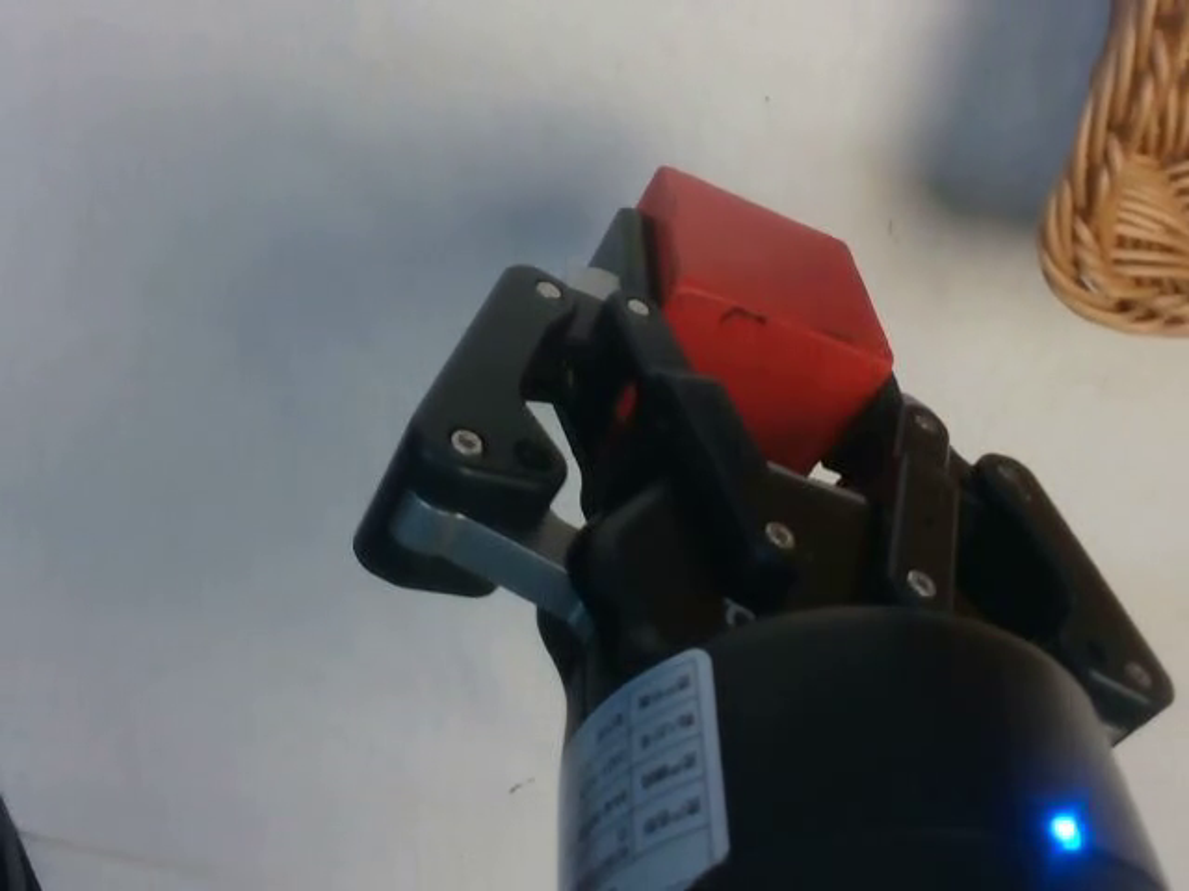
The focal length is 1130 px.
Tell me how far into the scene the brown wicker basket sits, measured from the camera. The brown wicker basket sits about 29.6 cm away.
